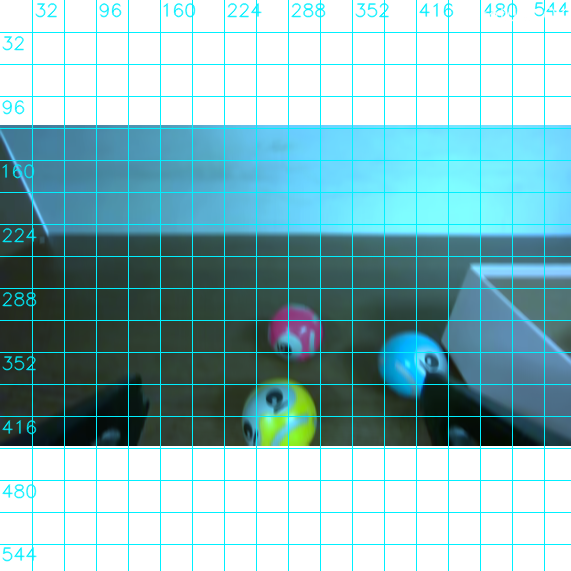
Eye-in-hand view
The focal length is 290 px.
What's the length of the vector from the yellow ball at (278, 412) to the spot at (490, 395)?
18.4cm
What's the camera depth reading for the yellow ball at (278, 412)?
20.3cm
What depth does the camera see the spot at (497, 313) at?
22.7cm
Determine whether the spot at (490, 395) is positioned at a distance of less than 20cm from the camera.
no
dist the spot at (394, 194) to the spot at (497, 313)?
39.8cm
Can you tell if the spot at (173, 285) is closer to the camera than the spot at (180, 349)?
no
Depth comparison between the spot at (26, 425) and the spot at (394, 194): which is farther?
the spot at (394, 194)
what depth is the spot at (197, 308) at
40.3cm
